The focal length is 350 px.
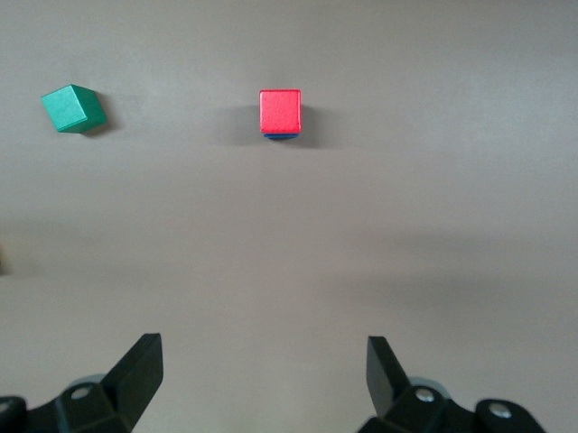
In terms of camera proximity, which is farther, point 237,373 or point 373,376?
point 237,373

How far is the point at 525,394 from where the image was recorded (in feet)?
1.922

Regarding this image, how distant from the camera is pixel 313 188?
52.8 cm

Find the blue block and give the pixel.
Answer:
[281,136]

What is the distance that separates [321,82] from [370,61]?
75 mm

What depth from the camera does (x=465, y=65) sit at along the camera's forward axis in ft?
1.611

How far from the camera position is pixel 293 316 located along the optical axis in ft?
1.860

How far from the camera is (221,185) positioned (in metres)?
0.529

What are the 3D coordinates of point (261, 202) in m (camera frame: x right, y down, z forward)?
(-0.046, -0.023, 0.533)

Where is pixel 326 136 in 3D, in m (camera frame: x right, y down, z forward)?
(0.052, -0.119, 0.514)

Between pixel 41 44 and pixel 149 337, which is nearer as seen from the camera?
pixel 149 337

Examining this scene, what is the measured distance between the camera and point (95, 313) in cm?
57.3

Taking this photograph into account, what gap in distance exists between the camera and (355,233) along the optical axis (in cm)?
53.9

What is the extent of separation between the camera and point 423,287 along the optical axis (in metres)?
0.553

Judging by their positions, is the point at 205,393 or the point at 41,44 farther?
the point at 205,393

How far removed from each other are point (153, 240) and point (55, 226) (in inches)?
6.22

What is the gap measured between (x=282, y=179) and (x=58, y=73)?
0.360m

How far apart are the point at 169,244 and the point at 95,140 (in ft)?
0.628

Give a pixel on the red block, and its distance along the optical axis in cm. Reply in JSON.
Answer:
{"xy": [279, 110], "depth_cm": 42.0}
